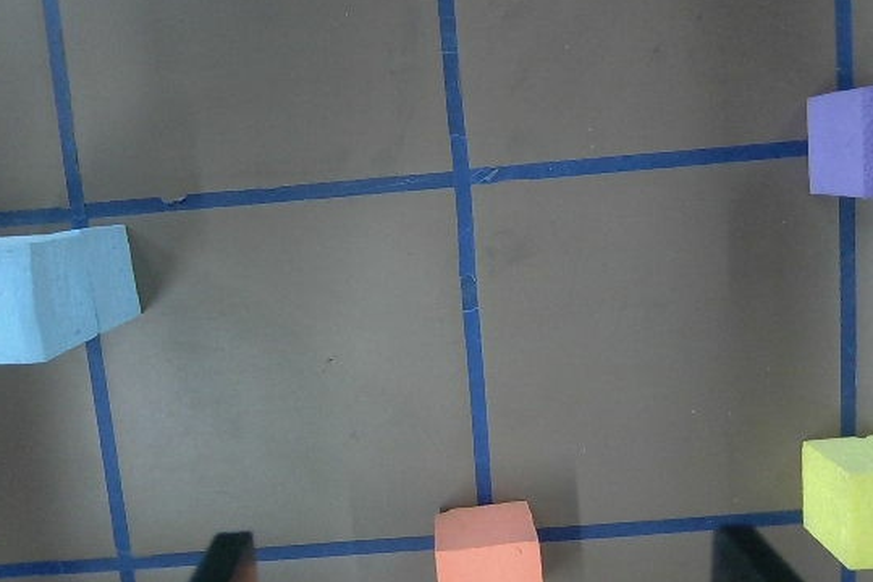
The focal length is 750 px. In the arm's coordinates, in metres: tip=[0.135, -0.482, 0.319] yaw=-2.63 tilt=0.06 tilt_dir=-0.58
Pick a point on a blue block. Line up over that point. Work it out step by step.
Blue block: at (8, 299)
Where the gripper would land: (457, 334)
Error right in the image ≈ -0.219 m
Error up in the image ≈ 0.037 m
Image right, in the arm's axes = (cos(yaw), sin(yaw)) = (cos(-2.63), sin(-2.63)) = (-0.872, -0.490)
Image up, in the arm's axes = (-sin(yaw), cos(yaw)) = (0.490, -0.872)
Move = error right × image right + error up × image up = -0.219 × (-0.872, -0.490) + 0.037 × (0.490, -0.872) = (0.209, 0.075) m
New position = tip + move = (0.135, -0.482) + (0.209, 0.075) = (0.344, -0.407) m
Distance to move = √(0.209² + 0.075²) = 0.222 m
Lined up before the move (within 0.02 m)? 0.222 ≥ 0.02, so no
